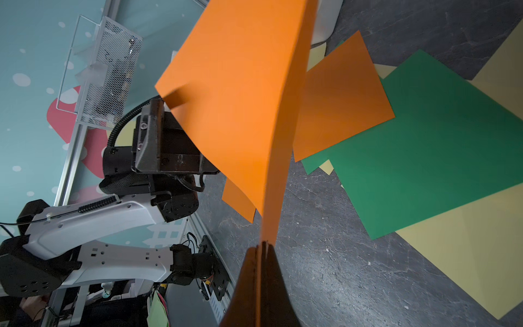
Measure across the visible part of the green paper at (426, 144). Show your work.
True size ≈ 19.1 cm
Edge pixels: (387, 77), (461, 205)
Size in the image = √((461 - 387)² + (205 - 77)²) = 148 px
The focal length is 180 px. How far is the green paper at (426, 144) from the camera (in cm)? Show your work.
Distance = focal length × true size / size in the image = 180 × 19.1 / 148 = 23.2 cm
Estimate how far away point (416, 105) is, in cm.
25.6
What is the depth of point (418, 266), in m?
0.22
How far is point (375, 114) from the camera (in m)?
0.29
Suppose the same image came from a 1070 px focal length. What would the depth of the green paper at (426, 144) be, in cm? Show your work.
Distance = focal length × true size / size in the image = 1070 × 19.1 / 148 = 138.1 cm
